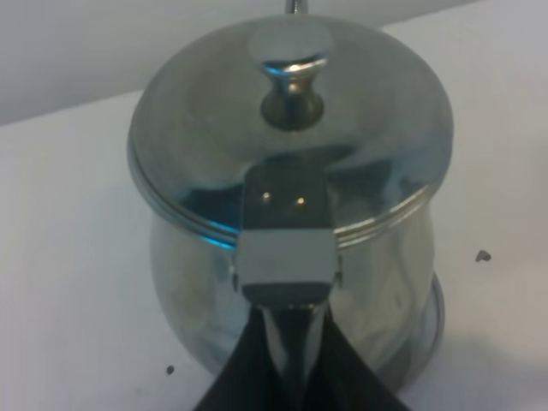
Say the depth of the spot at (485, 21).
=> approximately 36.2 centimetres
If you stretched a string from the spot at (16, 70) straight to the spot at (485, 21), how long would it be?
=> approximately 32.2 centimetres
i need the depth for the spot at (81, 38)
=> approximately 35.3 centimetres
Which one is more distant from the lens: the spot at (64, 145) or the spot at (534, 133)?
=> the spot at (64, 145)
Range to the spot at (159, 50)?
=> approximately 37.3 centimetres
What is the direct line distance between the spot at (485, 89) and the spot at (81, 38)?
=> approximately 26.2 centimetres
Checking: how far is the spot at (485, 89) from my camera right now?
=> approximately 31.6 centimetres
